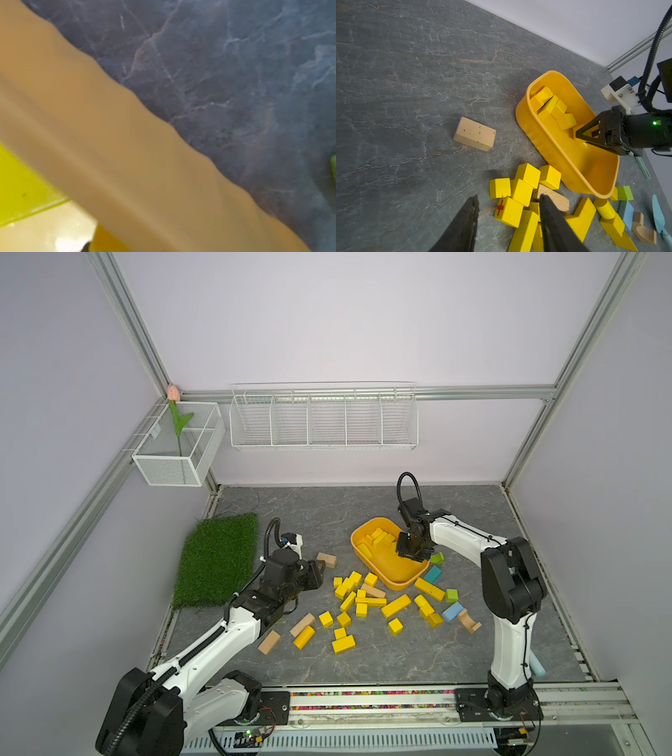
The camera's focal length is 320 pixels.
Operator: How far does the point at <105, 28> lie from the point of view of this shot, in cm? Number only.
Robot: 10.1
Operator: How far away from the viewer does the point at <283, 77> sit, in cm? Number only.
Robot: 10.3
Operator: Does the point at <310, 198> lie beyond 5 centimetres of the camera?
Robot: Yes
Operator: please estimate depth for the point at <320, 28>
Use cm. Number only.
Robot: 9.7
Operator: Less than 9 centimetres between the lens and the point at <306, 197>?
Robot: No
